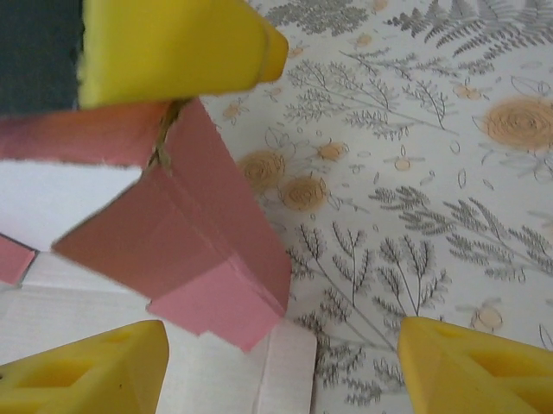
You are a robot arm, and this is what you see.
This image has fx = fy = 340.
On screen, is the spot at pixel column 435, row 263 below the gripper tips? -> no
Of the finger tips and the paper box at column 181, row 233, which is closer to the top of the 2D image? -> the paper box at column 181, row 233
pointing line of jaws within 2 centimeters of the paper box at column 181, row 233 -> no
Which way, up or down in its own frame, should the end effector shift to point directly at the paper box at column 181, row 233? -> up
